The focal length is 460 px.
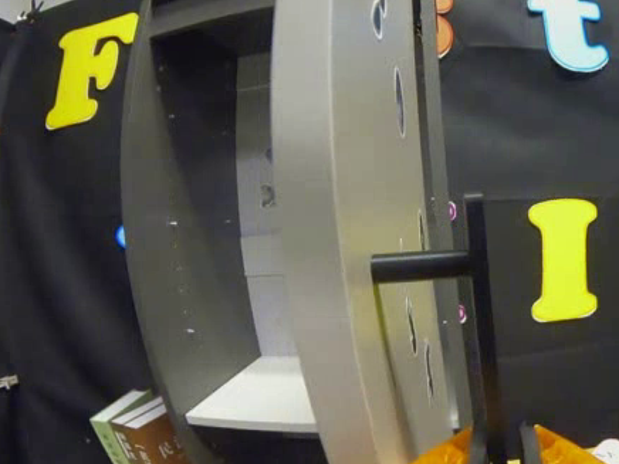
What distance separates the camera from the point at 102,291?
107.7 cm

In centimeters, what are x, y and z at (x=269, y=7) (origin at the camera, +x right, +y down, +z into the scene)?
(-7.7, -31.3, 52.7)

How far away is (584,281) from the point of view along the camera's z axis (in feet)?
3.12

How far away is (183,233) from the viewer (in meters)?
0.66

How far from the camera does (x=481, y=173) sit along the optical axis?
0.98 metres

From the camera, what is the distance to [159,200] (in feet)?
2.01

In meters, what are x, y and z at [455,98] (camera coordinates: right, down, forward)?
(0.313, -0.353, 0.986)

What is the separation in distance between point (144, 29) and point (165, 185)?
0.25 m

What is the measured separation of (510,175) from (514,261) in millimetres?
231

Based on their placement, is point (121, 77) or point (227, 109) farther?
point (121, 77)

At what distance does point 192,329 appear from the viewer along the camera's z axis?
64.8cm

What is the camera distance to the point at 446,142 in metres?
0.99

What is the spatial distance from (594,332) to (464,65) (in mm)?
815

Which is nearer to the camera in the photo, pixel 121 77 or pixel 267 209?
pixel 267 209

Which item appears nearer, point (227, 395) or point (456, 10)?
point (227, 395)

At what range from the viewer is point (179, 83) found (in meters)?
0.64

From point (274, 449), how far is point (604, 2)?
4.566 feet

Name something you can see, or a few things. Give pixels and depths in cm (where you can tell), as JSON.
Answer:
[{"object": "white shelf", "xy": [260, 400], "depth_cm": 61.0}, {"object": "dark grey cabinet", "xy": [182, 216], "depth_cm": 65.8}, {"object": "black vertical handle", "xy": [483, 334]}]
